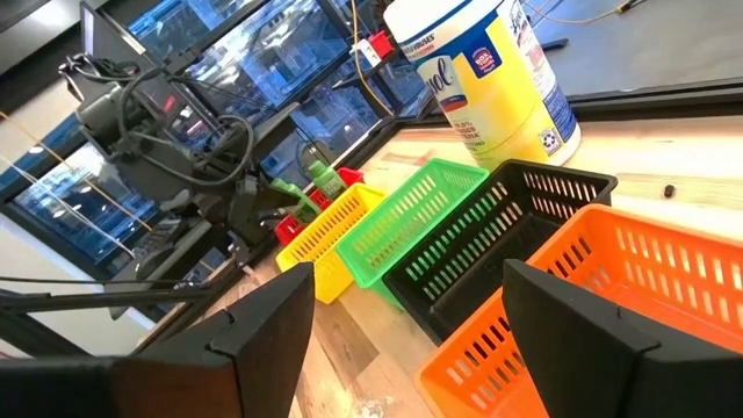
The arm's lateral step to align the jaws with the orange tray @ (662,267) is 14 cm right.
The arm's lateral step to align the jaws with the yellow tray @ (310,247) is 11 cm left.
Depth-wise, along the approach, the yellow tray @ (310,247) lies in front of the fingers by 38 cm.
